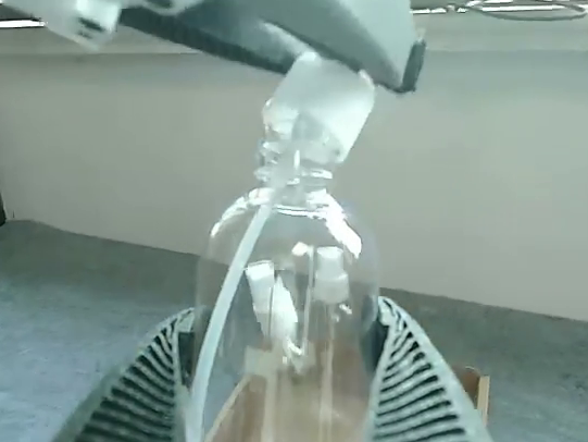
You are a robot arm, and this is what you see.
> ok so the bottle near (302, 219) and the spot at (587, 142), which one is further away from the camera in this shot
the spot at (587, 142)
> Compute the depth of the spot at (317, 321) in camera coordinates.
116 millimeters
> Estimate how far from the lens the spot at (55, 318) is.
525 millimeters
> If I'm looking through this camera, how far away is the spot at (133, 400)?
90 millimeters
